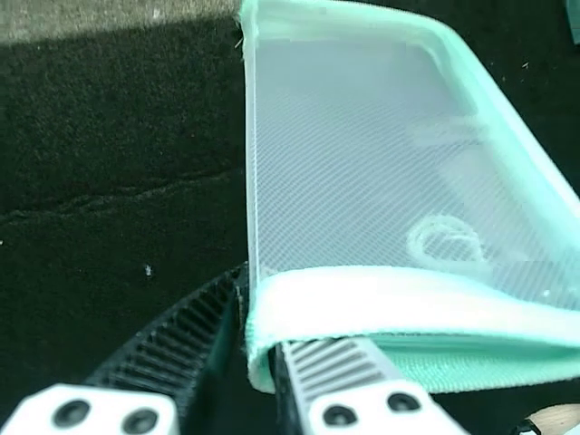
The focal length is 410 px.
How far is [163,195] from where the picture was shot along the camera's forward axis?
0.259 meters

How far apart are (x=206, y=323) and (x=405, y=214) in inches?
4.80

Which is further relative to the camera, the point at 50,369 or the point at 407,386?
the point at 50,369

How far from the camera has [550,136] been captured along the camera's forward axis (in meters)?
0.259

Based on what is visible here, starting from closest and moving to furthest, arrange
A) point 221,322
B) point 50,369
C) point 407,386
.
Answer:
point 407,386 → point 221,322 → point 50,369

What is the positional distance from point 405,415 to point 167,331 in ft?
0.185

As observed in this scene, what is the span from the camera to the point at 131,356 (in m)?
0.090

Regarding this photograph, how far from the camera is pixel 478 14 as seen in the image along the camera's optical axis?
0.242m

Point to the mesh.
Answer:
[444, 239]

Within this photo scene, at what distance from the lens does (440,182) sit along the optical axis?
0.669 ft

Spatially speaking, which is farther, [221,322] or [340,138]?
[340,138]

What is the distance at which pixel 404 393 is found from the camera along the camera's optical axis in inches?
2.98

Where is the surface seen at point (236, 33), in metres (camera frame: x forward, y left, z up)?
(0.241, 0.026, 0.104)

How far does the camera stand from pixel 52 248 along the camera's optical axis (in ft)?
0.863

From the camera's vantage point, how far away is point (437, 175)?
0.675 feet

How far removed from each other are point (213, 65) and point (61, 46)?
0.291 ft

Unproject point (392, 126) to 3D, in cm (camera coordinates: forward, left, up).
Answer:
(21.7, -5.8, 4.4)

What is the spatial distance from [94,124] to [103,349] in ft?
0.480
